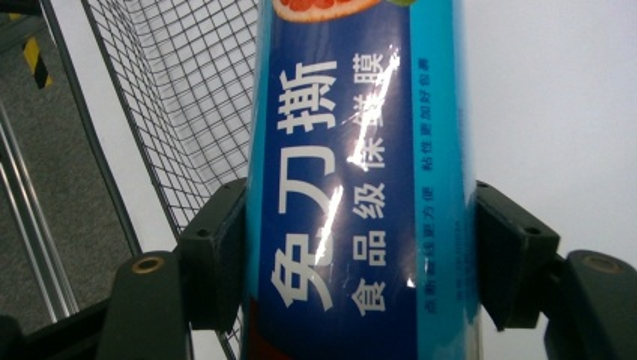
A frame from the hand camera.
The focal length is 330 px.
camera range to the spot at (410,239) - 6.5 centimeters.
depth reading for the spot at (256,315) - 7.1 centimeters.
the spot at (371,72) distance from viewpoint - 6.9 centimeters.
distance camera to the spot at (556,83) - 23.4 centimeters.
